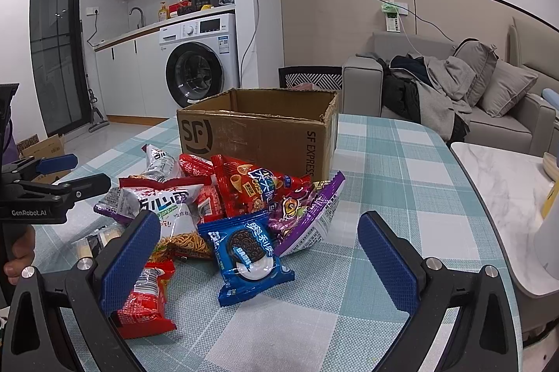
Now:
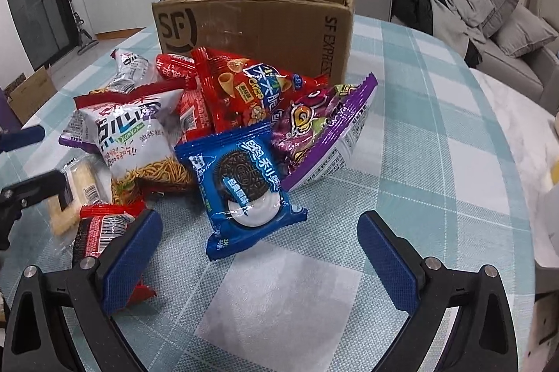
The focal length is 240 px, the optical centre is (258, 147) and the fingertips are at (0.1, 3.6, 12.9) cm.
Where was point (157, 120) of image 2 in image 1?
[186, 204]
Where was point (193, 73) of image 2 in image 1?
[209, 172]
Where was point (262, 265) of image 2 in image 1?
[260, 311]
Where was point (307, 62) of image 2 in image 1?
[295, 165]
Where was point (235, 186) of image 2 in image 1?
[242, 252]
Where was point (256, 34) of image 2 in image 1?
[257, 144]
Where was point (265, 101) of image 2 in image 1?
[264, 196]
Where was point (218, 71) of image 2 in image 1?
[230, 173]
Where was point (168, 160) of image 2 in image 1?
[193, 233]
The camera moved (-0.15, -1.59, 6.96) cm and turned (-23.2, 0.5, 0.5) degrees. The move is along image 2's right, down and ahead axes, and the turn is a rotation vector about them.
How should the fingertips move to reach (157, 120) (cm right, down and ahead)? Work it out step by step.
Same point in image 1: (186, 204)
Lens distortion: too large to triangulate
Estimated depth ≈ 16.0 cm
Right of the camera ≈ -7.3 cm
Down from the camera ≈ -2.0 cm
Offset = (right, down, depth) - fingertips = (-7.3, -2.0, 16.0) - (0.1, 3.6, 12.9) = (-7.4, -5.6, 3.1) cm
Is that point where the fingertips would close? no
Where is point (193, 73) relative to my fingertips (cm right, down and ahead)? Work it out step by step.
Same point in image 1: (209, 172)
Lens distortion: too large to triangulate
Estimated depth ≈ 18.0 cm
Right of the camera ≈ -5.2 cm
Down from the camera ≈ -5.9 cm
Offset = (right, down, depth) - fingertips = (-5.2, -5.9, 18.0) - (0.1, 3.6, 12.9) = (-5.3, -9.5, 5.1) cm
Is that point where the fingertips would close? no
